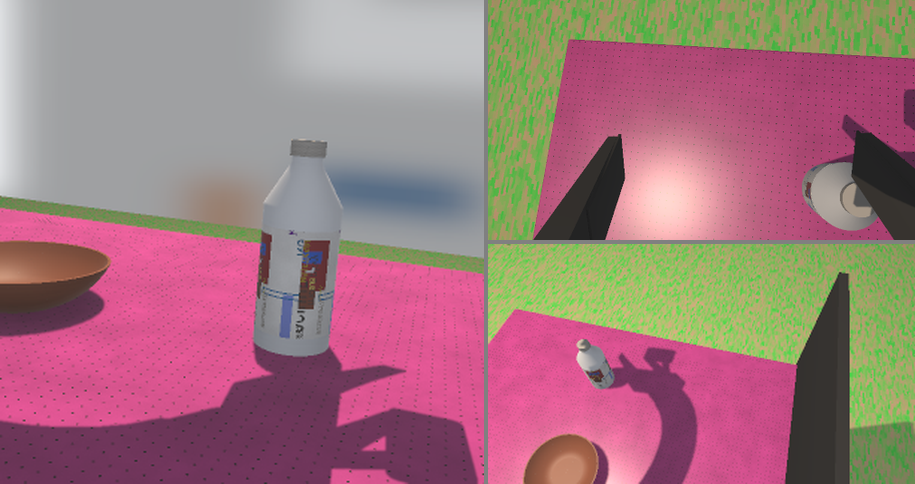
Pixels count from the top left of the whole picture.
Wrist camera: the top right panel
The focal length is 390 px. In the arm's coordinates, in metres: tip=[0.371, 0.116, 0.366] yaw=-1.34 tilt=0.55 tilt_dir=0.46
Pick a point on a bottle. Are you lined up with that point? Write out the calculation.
Bottle: pixel (836, 194)
Spot straight below the gripper: (756, 165)
Error right in the image ≈ 0.076 m
Error up in the image ≈ -0.030 m
Image right, in the arm's axes = (cos(yaw), sin(yaw)) = (cos(-1.34), sin(-1.34)) = (0.229, -0.973)
Image up, in the arm's axes = (-sin(yaw), cos(yaw)) = (0.973, 0.229)
Move = error right × image right + error up × image up = 0.076 × (0.229, -0.973) + (-0.030) × (0.973, 0.229) = (-0.012, -0.081) m
Goal = tip + move = (0.371, 0.116) + (-0.012, -0.081) = (0.359, 0.035) m
Length of the move = √((-0.012)² + (-0.081)²) = 0.082 m
Lined up (within 0.02 m)? 0.082 ≥ 0.02, so no
